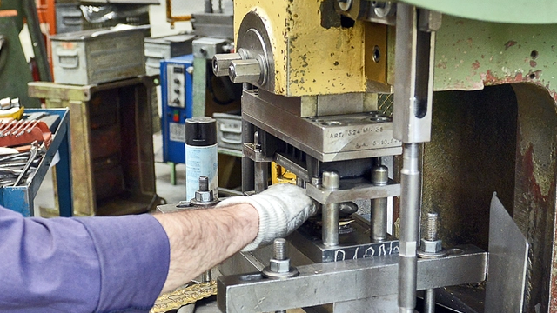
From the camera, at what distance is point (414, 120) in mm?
945

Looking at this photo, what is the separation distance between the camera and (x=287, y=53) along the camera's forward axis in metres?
1.03

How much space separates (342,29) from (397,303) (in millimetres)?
323

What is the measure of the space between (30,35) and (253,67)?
12.4 ft

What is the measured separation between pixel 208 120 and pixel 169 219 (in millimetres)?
488

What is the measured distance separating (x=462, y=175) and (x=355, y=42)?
496 millimetres

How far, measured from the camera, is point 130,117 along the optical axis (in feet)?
12.7

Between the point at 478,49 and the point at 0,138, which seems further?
the point at 0,138

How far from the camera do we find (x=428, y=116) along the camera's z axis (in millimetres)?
955

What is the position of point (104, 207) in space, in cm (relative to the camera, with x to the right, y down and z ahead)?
(-74, 22, 379)

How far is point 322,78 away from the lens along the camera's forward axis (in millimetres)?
1047

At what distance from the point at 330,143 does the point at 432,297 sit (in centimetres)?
24

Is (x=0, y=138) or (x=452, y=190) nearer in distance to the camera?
(x=452, y=190)

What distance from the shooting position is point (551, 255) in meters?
1.18

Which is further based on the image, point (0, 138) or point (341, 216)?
point (0, 138)

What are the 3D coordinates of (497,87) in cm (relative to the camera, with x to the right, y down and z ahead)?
(32, -10, 138)

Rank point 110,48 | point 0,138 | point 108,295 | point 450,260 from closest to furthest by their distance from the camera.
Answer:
point 108,295, point 450,260, point 0,138, point 110,48

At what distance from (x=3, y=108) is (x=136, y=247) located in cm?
201

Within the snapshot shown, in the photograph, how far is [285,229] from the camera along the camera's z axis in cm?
108

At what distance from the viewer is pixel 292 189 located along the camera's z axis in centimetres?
111

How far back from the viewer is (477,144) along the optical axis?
1.45m

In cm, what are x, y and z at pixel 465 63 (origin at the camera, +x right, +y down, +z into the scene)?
(21, -11, 107)

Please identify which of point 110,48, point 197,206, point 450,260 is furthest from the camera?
point 110,48
